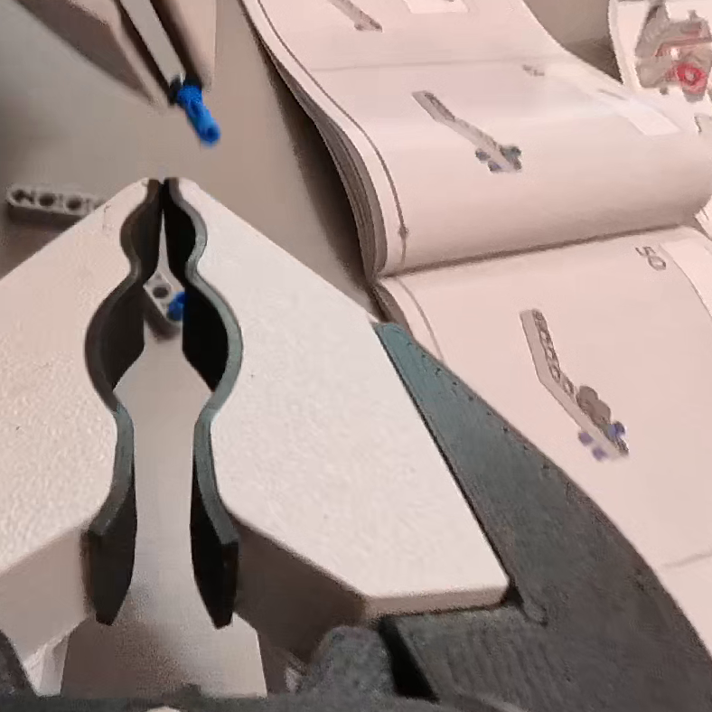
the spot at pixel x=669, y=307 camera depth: 26 centimetres
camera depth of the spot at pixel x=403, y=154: 23 centimetres
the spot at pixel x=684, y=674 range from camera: 7 centimetres
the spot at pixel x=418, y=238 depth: 22 centimetres
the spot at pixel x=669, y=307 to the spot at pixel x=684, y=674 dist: 21 centimetres
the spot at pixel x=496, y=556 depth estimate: 8 centimetres
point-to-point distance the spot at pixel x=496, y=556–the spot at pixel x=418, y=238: 16 centimetres
